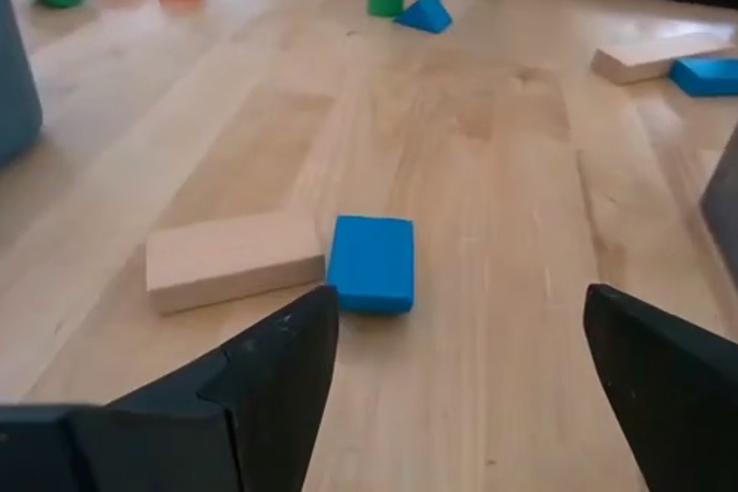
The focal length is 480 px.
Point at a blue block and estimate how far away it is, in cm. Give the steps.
Position in the image: (373, 262)
Edge pixels: (327, 264), (414, 264)
Size in pixels = 414 - 327 = 87 px
Actual size ~ 3.0 cm
Depth = focal length * actual size / size in pixels = 480 * 3.0 / 87 = 16.6 cm
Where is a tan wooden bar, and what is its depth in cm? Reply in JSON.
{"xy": [234, 260], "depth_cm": 17.0}
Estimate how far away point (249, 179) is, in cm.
22.5
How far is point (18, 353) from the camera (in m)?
0.152
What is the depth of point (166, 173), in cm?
22.2
